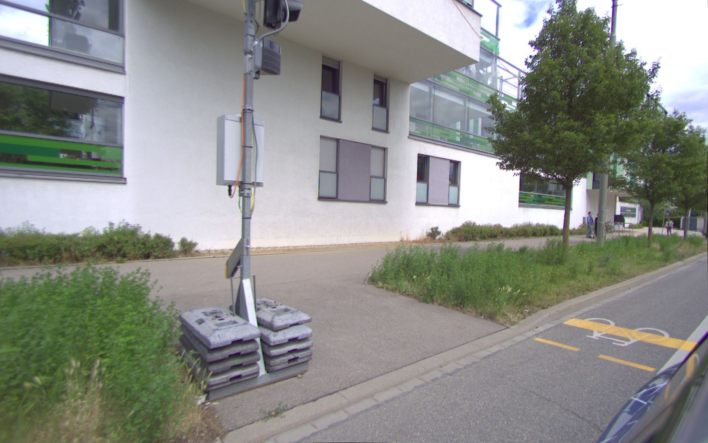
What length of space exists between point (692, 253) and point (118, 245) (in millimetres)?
21374

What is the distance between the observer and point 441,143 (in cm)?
1787

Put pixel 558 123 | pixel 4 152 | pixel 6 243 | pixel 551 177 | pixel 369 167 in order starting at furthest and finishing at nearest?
pixel 369 167 > pixel 551 177 > pixel 558 123 > pixel 4 152 > pixel 6 243

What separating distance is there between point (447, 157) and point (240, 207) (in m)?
11.1

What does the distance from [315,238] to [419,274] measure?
6.18 m

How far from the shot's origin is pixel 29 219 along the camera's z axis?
27.2 feet

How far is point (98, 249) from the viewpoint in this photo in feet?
26.3

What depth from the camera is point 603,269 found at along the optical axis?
373 inches

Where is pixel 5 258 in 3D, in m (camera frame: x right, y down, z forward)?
(-6.60, 0.76, 7.03)

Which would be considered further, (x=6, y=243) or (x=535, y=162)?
(x=535, y=162)

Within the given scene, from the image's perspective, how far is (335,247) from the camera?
42.7 ft

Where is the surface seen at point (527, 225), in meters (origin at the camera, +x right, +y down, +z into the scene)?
(10.84, 0.45, 22.21)

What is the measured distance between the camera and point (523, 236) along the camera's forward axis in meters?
20.5

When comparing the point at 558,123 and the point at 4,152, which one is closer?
the point at 4,152

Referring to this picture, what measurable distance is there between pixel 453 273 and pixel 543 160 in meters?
5.24

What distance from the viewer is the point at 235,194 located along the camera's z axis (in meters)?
11.4

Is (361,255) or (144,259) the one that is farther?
(361,255)

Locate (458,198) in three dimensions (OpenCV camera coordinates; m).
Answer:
(5.68, -0.97, 19.10)

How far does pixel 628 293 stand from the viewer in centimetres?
756

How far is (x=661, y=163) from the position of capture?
16.1 m

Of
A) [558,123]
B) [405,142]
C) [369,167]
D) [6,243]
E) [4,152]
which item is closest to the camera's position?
[6,243]

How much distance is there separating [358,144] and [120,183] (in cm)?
829

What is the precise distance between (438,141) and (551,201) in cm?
1358
